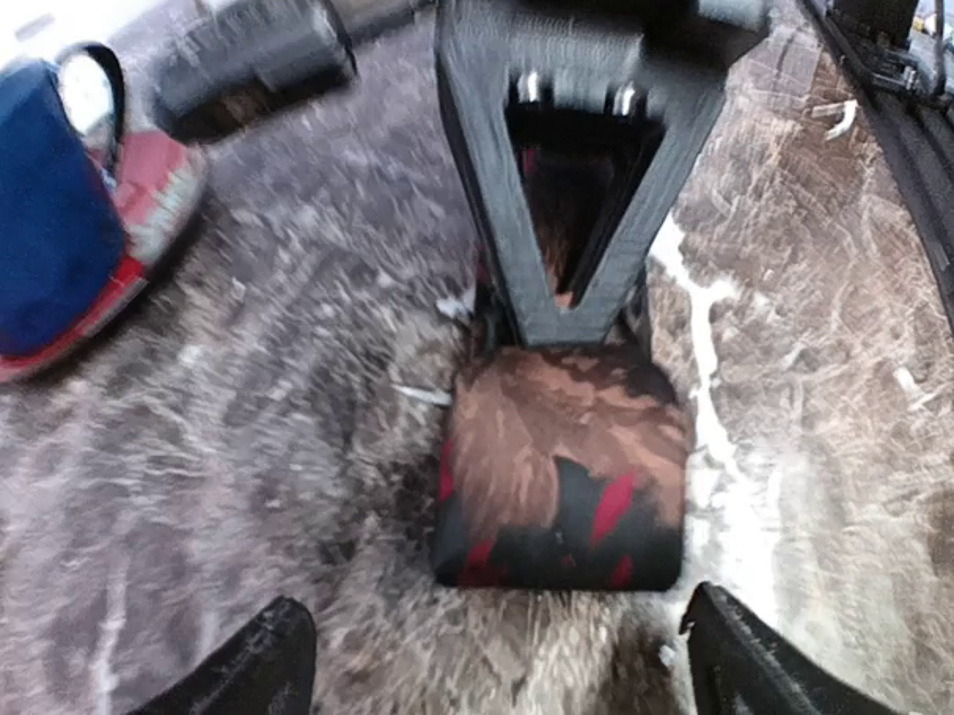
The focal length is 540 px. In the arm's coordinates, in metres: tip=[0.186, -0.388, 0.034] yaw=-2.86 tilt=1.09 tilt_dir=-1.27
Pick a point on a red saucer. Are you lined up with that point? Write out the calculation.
Red saucer: pixel (162, 172)
Going straight down, the gripper lands at: (506, 637)
Offset right in the image ≈ -0.154 m
Offset up in the image ≈ 0.180 m
Image right, in the arm's axes = (cos(yaw), sin(yaw)) = (cos(-2.86), sin(-2.86)) = (-0.961, -0.278)
Image up, in the arm's axes = (-sin(yaw), cos(yaw)) = (0.278, -0.961)
Move = offset right * image right + offset up * image up = -0.154 * (-0.961, -0.278) + 0.180 * (0.278, -0.961) = (0.198, -0.130) m
New position = tip + move = (0.186, -0.388) + (0.198, -0.130) = (0.384, -0.518) m
Distance to move = sqrt(0.198^2 + (-0.130)^2) = 0.237 m
Lined up (within 0.02 m)? 0.237 >= 0.02, so no
